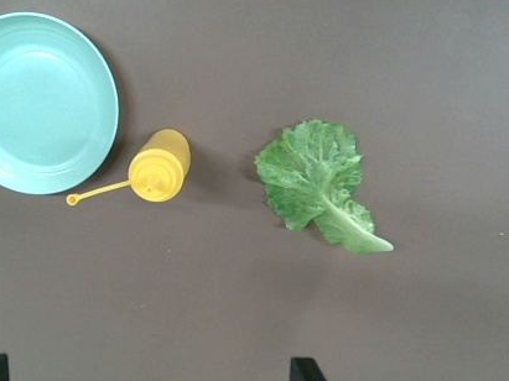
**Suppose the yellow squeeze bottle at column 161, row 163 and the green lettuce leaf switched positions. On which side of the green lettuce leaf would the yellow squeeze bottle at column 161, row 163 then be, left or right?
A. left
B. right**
B

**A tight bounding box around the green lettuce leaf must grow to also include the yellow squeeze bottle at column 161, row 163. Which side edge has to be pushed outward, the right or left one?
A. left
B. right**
A

